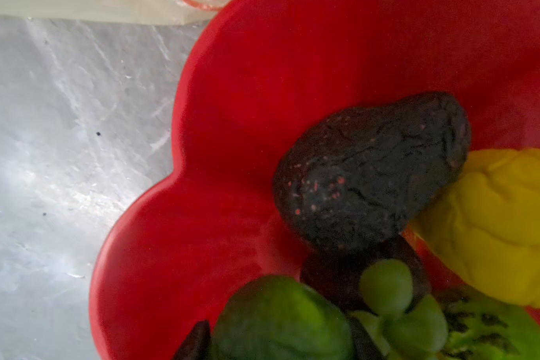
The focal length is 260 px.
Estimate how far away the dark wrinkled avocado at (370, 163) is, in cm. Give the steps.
Actual size ~ 7.8 cm
Endpoints: (298, 234), (445, 92)
Apparent size = sqrt((445 - 298)**2 + (234 - 92)**2) = 204 px
Depth = focal length * actual size / apparent size = 260 * 7.8 / 204 = 9.9 cm
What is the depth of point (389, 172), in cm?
9.3
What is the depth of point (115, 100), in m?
0.120
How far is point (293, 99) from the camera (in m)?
0.116
